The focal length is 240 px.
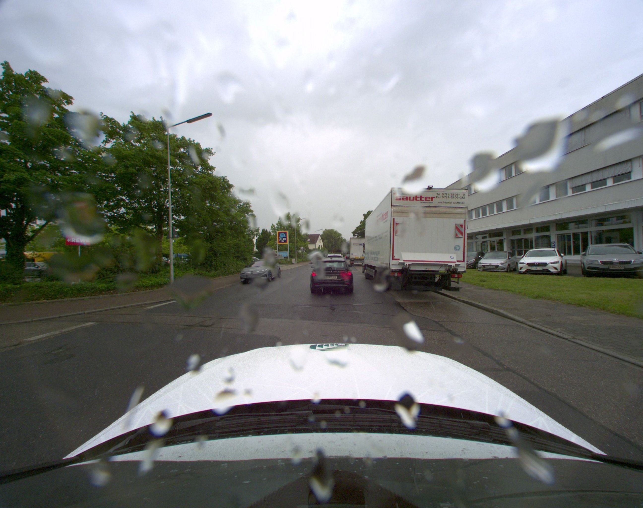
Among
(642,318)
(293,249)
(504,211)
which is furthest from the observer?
(293,249)

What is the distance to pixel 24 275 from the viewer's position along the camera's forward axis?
1025 cm

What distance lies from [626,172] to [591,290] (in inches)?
657

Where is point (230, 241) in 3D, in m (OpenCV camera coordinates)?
(-7.80, -0.85, 19.60)

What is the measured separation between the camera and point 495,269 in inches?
617

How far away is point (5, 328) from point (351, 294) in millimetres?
9488

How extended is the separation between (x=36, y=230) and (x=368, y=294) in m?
16.0

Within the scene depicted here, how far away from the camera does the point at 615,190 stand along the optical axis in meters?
17.2

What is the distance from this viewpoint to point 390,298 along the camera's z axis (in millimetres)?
8585

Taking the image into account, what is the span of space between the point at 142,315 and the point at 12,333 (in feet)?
7.34

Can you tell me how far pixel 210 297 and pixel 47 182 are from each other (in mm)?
8224

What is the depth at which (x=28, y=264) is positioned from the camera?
11363mm

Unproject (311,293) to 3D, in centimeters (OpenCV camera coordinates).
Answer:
(-60, 162, 980)

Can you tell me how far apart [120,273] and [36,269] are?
14.8 ft

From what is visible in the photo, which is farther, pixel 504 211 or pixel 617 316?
pixel 504 211

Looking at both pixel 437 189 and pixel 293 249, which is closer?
pixel 437 189

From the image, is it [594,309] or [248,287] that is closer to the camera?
[594,309]

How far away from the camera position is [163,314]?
668cm

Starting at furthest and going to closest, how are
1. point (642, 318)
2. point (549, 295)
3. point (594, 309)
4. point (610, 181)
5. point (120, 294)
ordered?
point (610, 181)
point (120, 294)
point (549, 295)
point (594, 309)
point (642, 318)

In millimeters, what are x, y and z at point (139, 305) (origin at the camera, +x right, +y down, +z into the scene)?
(-6606, 1840, 8504)

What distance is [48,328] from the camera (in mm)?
5617

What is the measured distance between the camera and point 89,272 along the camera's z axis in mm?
10486

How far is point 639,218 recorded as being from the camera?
16037 mm
